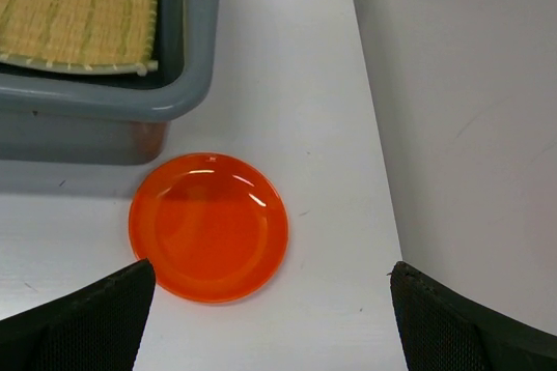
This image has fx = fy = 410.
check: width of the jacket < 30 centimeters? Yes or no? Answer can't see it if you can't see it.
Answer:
can't see it
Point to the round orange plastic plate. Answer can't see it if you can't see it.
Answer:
<209, 227>
